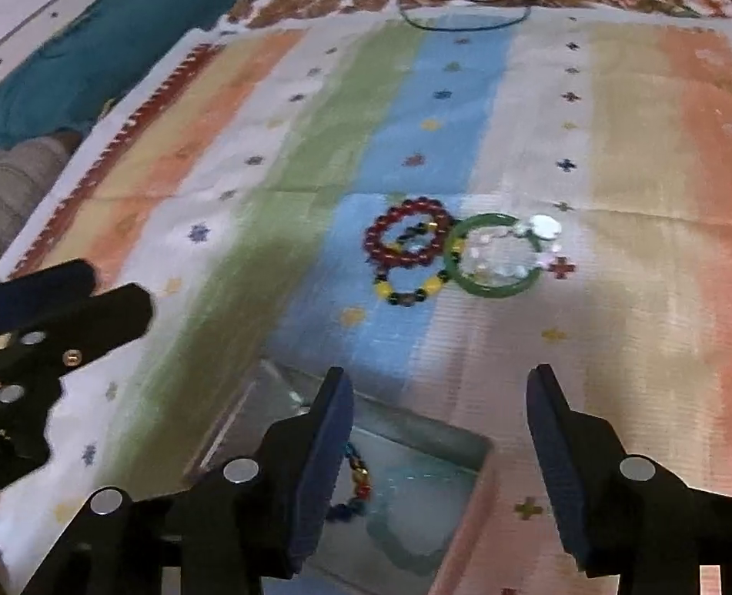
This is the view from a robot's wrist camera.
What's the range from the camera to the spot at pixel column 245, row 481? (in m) 0.082
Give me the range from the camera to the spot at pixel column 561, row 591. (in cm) 19.8
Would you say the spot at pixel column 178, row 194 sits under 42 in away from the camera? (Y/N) Y
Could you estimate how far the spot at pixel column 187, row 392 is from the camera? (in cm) 34.1
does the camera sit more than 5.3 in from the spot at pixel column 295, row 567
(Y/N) N
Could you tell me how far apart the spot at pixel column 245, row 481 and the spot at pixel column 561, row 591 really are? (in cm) 20.6
